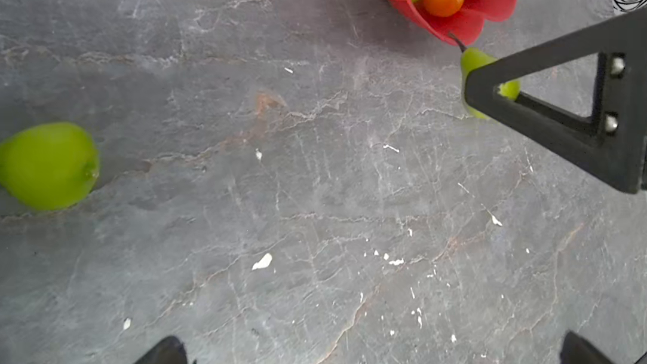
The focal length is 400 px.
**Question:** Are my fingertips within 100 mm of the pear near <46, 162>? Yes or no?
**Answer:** no

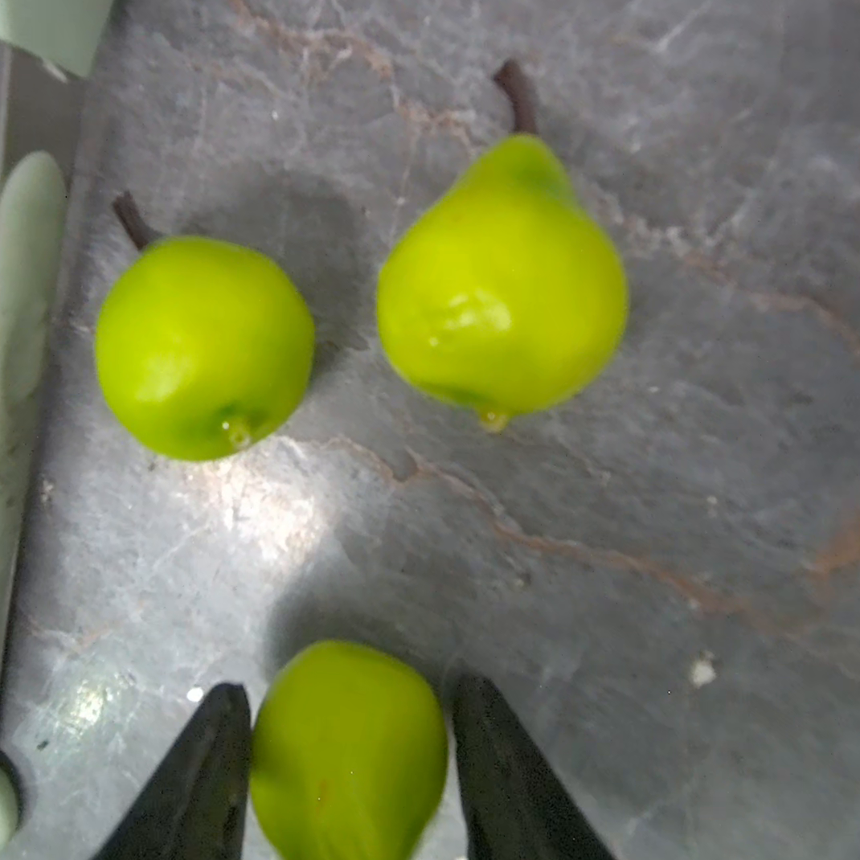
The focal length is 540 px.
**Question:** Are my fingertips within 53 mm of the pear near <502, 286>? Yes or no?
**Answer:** no

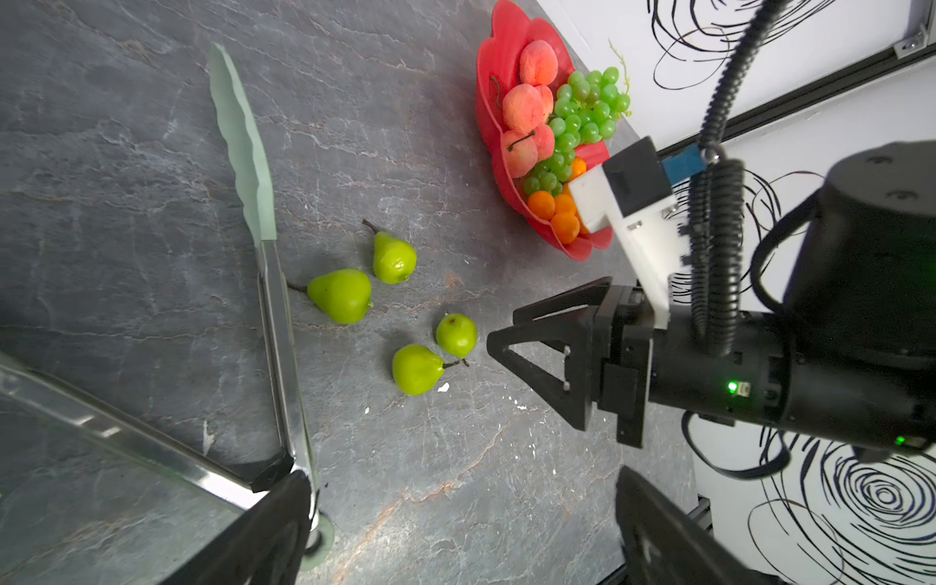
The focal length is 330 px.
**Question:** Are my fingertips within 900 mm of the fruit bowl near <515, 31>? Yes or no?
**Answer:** yes

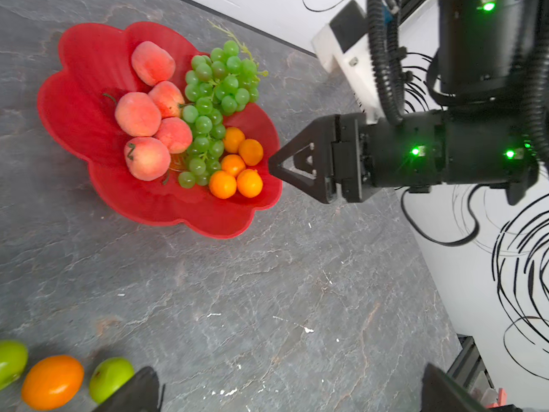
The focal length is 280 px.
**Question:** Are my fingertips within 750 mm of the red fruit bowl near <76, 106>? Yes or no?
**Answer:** yes

